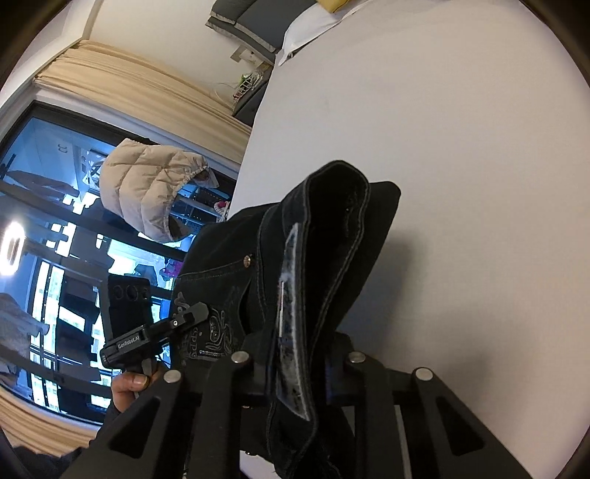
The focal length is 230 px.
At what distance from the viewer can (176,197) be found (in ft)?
3.269

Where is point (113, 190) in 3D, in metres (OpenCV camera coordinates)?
(-0.877, -0.297, 0.813)

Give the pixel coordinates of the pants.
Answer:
(332, 228)

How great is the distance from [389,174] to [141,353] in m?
0.316

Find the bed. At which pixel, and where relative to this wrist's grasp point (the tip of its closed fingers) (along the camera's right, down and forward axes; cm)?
[460,147], offset (16.1, -13.8, 3.1)

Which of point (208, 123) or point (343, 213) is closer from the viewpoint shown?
point (343, 213)

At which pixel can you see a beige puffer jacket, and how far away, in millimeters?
(155, 184), 910 millimeters

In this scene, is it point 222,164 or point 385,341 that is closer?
point 385,341

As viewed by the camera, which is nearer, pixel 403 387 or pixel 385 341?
pixel 403 387

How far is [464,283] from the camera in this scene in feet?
0.443

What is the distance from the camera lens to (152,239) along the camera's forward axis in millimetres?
1060

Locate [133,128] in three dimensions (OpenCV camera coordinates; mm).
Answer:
(-1034, -797, 1030)

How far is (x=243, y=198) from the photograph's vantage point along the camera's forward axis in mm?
495

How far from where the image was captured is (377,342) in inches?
6.92

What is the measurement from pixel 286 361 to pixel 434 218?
170mm

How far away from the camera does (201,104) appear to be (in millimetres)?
1268

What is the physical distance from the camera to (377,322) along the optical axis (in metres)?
0.183

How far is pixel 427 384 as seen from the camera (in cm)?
6.1

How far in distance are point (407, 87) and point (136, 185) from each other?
3.654 ft

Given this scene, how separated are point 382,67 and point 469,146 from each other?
261 mm
